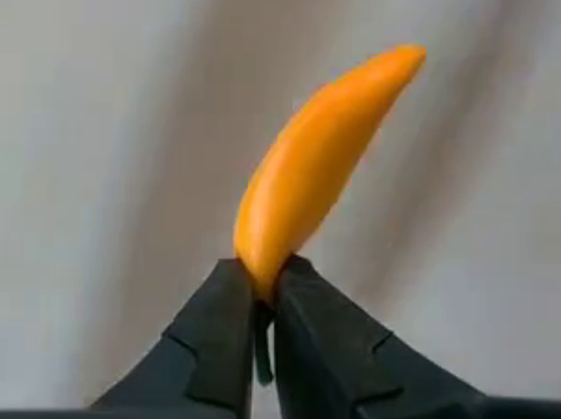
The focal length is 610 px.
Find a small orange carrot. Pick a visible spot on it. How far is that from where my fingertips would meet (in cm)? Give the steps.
Where the fingertips would meet: pixel (263, 291), depth ≈ 11.0 cm
Small orange carrot: pixel (308, 162), depth ≈ 10.1 cm
Forward = object depth - fingertip depth = 10.1 - 11.0 = -0.9 cm
Right of the fingertips ≈ 0.7 cm
Down from the fingertips ≈ -2.3 cm
Total distance = sqrt(forward^2 + right^2 + down^2) = sqrt((-0.9)^2 + 0.7^2 + (-2.3)^2) = 2.6 cm
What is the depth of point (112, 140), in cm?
18.0
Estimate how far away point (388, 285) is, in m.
0.167
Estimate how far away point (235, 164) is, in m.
0.172
